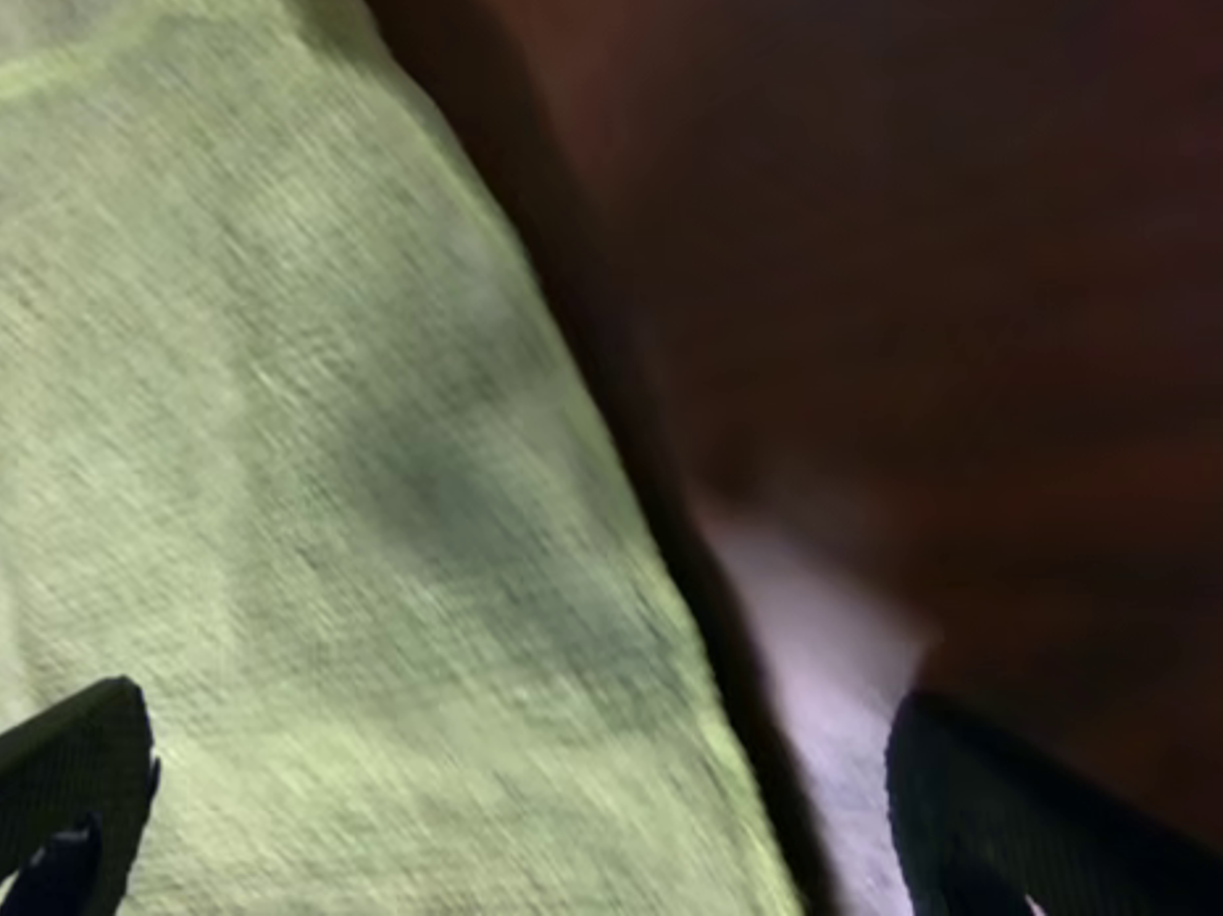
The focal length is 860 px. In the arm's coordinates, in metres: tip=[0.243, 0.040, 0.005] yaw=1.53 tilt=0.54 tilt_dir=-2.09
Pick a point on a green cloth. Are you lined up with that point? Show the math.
Green cloth: at (140, 417)
Going straight down, the gripper lands at: (585, 680)
Offset right in the picture ~ -0.084 m
Offset up in the picture ~ 0.028 m
Picture right, in the arm's axes = (cos(yaw), sin(yaw)) = (cos(1.53), sin(1.53)) = (0.041, 0.999)
Picture up, in the arm's axes = (-sin(yaw), cos(yaw)) = (-0.999, 0.041)
Move = offset right * picture right + offset up * picture up = -0.084 * (0.041, 0.999) + 0.028 * (-0.999, 0.041) = (-0.031, -0.083) m
Goal = tip + move = (0.243, 0.040) + (-0.031, -0.083) = (0.212, -0.043) m
Length of the move = sqrt((-0.031)**2 + (-0.083)**2) = 0.089 m
Lined up (within 0.02 m)? 0.089 >= 0.02, so no
